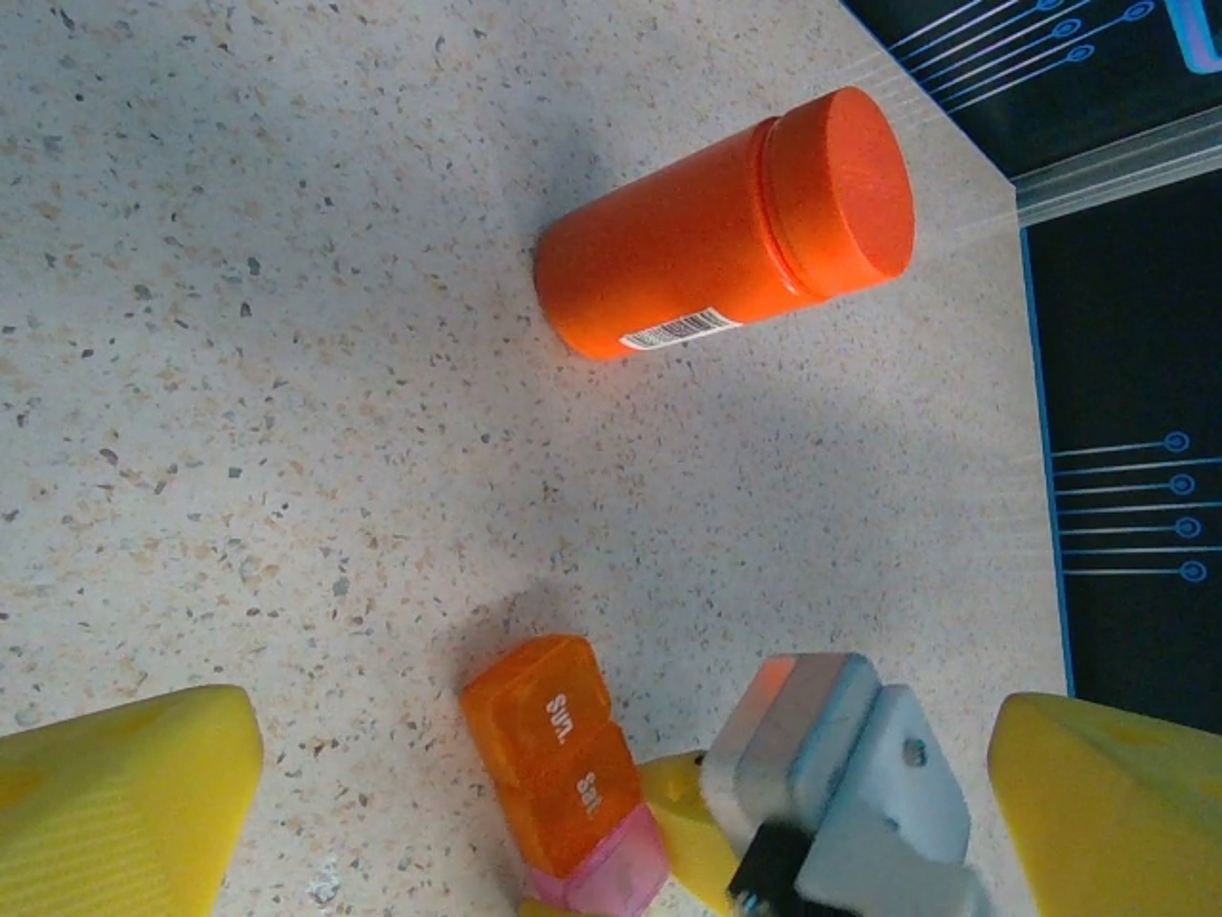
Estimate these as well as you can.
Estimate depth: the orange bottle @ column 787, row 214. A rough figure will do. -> The depth is 18 centimeters.
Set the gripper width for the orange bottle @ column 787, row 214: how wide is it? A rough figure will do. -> Just about 5 centimeters.
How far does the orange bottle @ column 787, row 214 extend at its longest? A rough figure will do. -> About 12 centimeters.
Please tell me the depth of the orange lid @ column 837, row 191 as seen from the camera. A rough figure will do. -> Maybe 18 centimeters.
